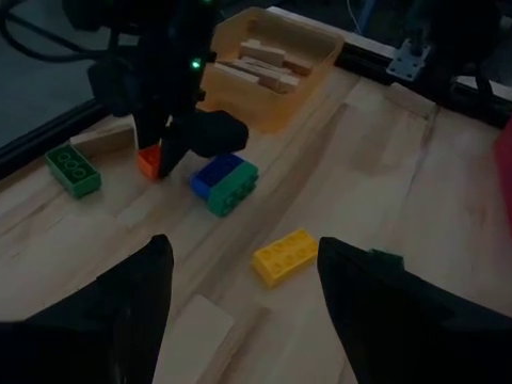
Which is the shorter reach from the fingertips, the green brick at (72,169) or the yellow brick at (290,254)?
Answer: The yellow brick is nearest.
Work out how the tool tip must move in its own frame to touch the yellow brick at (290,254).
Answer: Go 58 mm right, 110 mm down and 193 mm forward.
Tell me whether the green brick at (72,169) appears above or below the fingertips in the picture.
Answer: The green brick at (72,169) appears above the fingertips in the picture.
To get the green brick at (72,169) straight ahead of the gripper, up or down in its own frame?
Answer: In the gripper's frame, the vertical direction toward the green brick at (72,169) is down.
